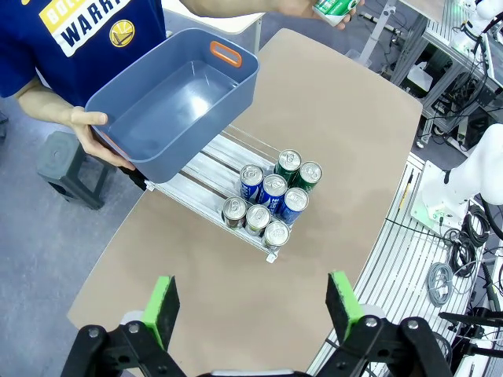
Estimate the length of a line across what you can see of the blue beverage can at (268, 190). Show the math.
Actual span ≈ 4.3 cm
Opposite edges: (261, 187), (282, 197)
Span in pixels = √((282 − 261)² + (197 − 187)²) = 23 px
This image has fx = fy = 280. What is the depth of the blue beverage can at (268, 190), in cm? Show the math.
Distance = focal length × actual span ÷ span in pixels = 280 × 4.3 ÷ 23 = 52.3 cm
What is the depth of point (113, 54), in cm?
50.6
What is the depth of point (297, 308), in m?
0.649
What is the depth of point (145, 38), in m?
0.548
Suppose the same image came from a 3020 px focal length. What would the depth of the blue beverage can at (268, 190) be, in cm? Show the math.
Distance = focal length × actual span ÷ span in pixels = 3020 × 4.3 ÷ 23 = 564.6 cm
